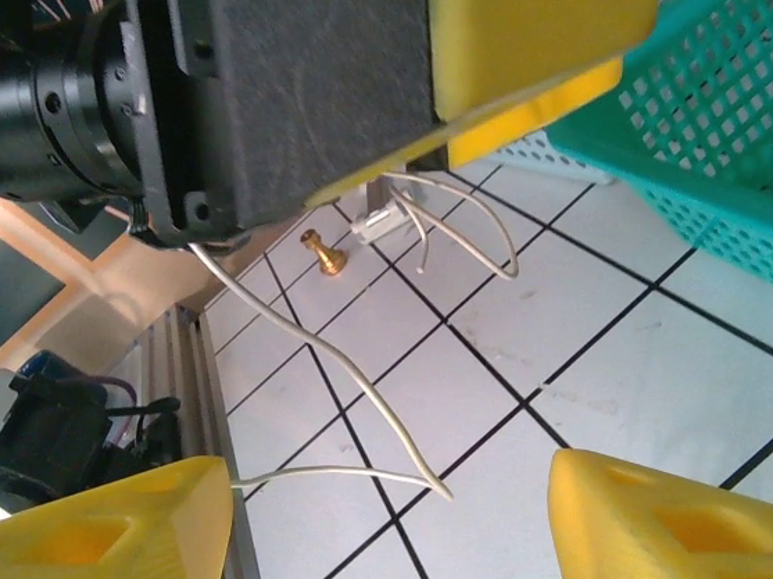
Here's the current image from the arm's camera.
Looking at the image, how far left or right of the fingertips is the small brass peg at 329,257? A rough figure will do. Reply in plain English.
About 5 cm to the left.

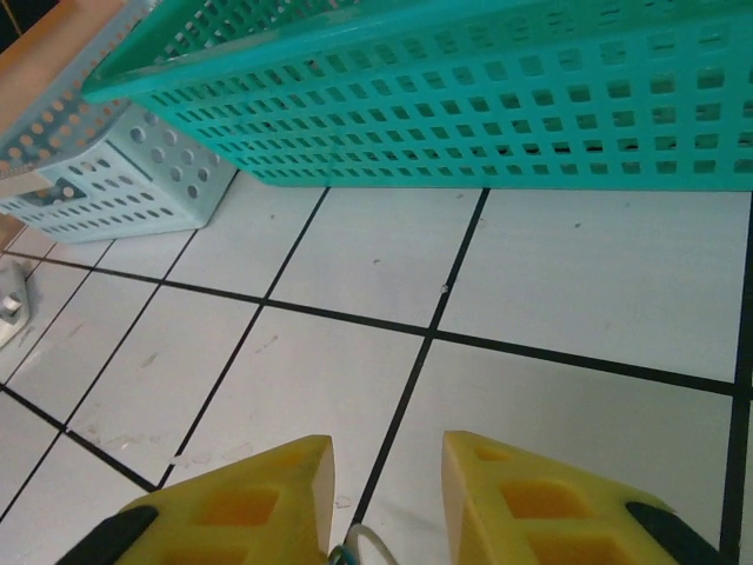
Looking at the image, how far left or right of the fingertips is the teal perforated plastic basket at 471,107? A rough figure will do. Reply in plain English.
About 3 cm to the right.

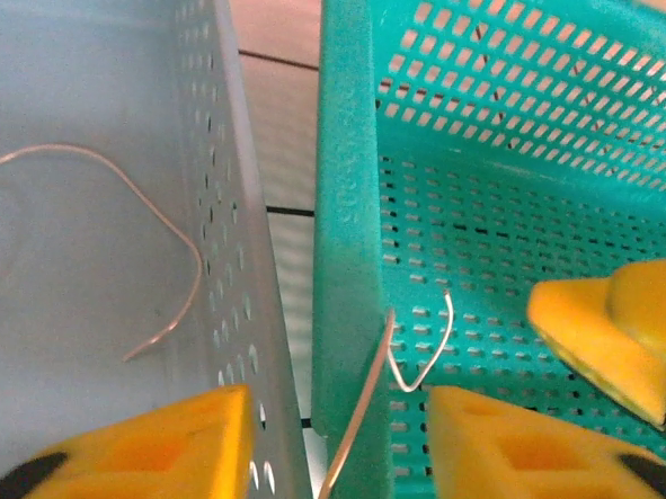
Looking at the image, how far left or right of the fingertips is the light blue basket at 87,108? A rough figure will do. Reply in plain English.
About 12 cm to the left.

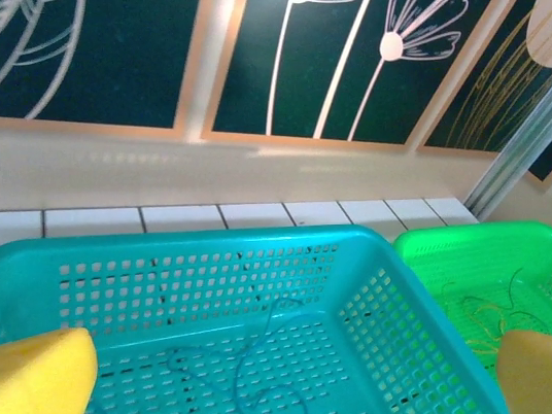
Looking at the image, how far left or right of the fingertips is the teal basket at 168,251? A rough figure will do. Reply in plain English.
About 10 cm to the left.

